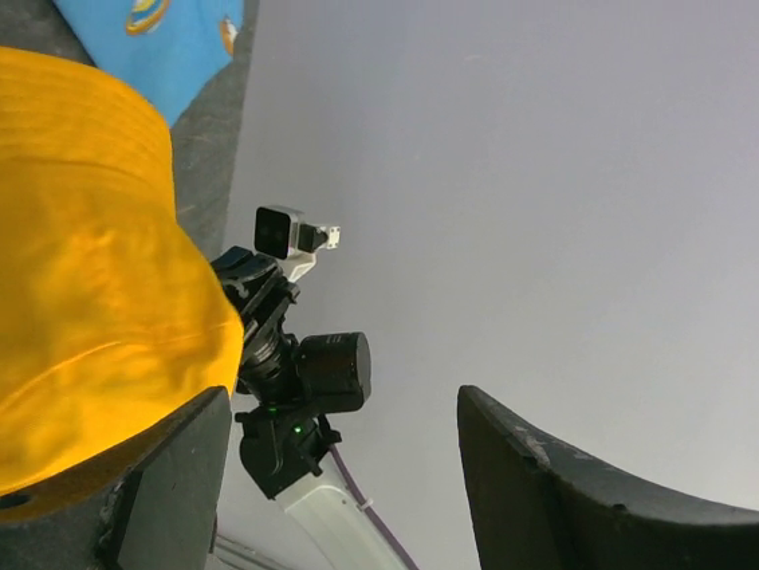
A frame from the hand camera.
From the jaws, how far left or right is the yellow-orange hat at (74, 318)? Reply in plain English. Taken left-right from the claw, the yellow-orange hat at (74, 318) is located 94 mm left.
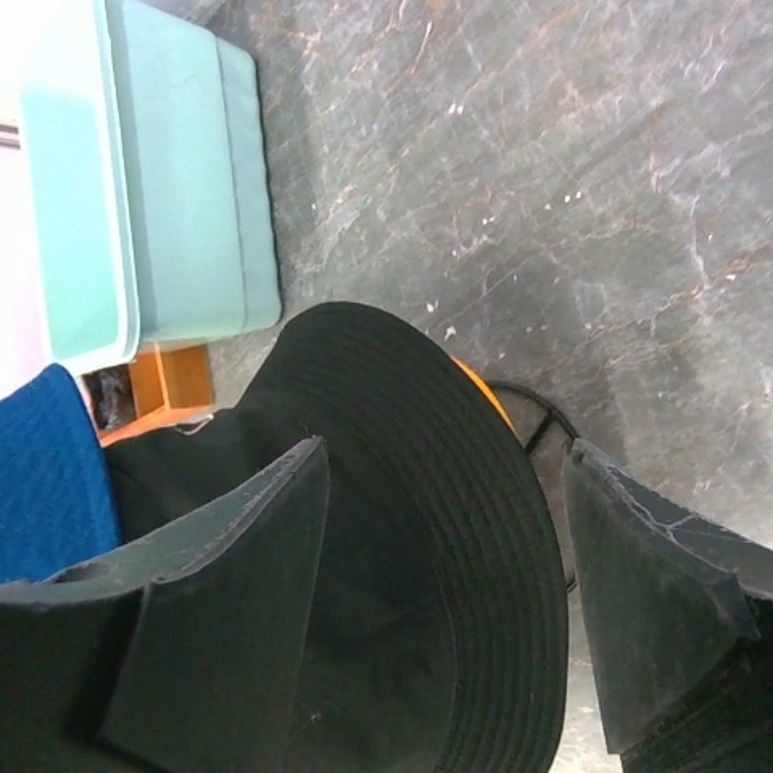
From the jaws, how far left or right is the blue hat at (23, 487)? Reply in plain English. Taken left-right from the claw, the blue hat at (23, 487) is located 142 mm left.
